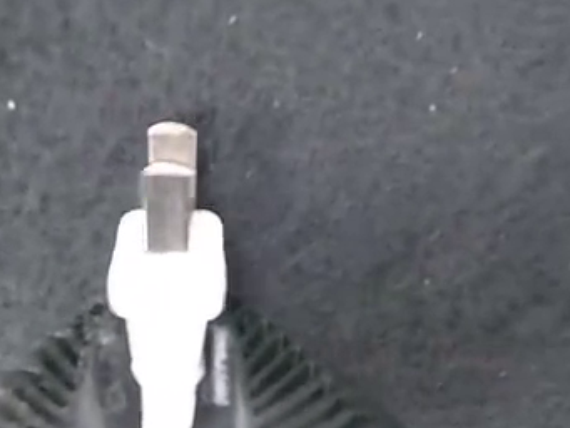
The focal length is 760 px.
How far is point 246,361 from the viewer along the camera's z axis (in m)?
0.107

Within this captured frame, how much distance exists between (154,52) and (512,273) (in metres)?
0.065

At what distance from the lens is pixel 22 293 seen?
11.4 cm

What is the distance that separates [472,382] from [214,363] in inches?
1.70

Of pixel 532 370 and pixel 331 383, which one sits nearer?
pixel 331 383

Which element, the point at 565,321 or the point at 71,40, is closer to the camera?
the point at 71,40

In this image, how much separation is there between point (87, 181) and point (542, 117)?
0.067 m

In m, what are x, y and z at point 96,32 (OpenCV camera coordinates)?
(-0.026, -0.025, 0.102)

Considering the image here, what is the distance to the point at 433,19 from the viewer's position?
0.351 ft

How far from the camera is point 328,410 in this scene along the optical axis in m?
0.098

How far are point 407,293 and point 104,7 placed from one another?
0.063 metres

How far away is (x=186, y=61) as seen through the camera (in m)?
0.105

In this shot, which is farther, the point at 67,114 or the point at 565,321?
the point at 565,321

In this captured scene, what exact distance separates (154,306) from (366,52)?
1.83 inches

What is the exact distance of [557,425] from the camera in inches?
5.27

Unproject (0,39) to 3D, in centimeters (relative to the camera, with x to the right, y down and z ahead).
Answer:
(-3.9, -2.4, 10.0)

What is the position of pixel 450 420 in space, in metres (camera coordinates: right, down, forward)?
(0.028, 0.035, 0.131)

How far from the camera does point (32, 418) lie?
9.2cm

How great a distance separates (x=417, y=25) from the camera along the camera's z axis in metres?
0.107

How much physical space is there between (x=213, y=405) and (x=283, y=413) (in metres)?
0.027

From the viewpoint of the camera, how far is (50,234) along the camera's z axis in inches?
4.38
